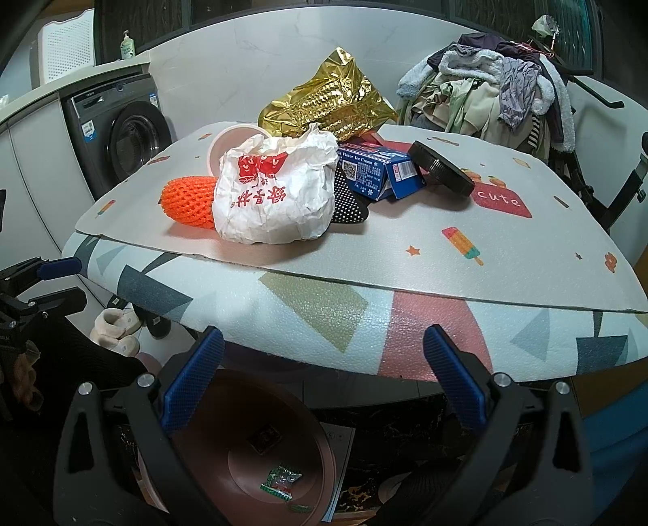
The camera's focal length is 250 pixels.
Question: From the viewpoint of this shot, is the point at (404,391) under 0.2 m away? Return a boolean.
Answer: false

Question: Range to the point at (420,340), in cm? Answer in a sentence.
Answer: Looking through the camera, the point at (420,340) is about 15.3 cm away.

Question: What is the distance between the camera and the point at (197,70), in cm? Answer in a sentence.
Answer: The point at (197,70) has a depth from the camera of 87.6 cm.

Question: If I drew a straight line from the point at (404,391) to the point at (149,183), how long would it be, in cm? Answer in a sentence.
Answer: The vector from the point at (404,391) to the point at (149,183) has a length of 74.8 cm.

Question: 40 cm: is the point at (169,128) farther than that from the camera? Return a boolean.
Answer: true

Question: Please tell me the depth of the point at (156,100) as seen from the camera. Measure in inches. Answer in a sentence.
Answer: From where the picture was taken, the point at (156,100) is about 36.0 in away.

